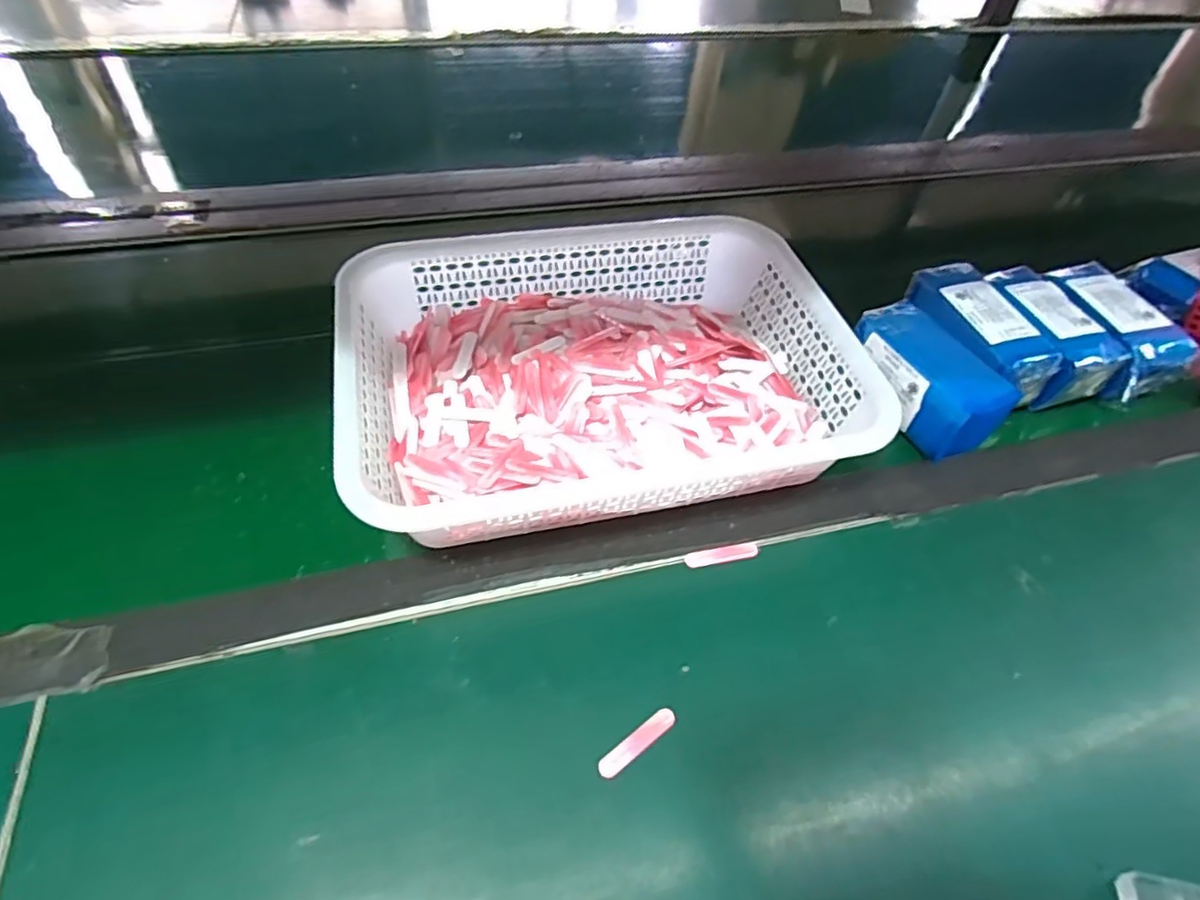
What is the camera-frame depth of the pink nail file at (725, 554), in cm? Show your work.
Edge pixels: (684, 562), (759, 548)
Real size parallel to the image plane ≈ 5.2 cm
Apparent size = sqrt((759 - 684)^2 + (562 - 548)^2) = 76 px
Focal length ≈ 630 px
Distance from the camera = focal length * real size / apparent size = 630 * 5.2 / 76 = 43.1 cm
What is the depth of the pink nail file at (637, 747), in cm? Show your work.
Edge pixels: (599, 775), (673, 711)
Real size parallel to the image plane ≈ 5.4 cm
Apparent size = sqrt((673 - 599)^2 + (775 - 711)^2) = 98 px
Distance from the camera = focal length * real size / apparent size = 630 * 5.4 / 98 = 34.7 cm
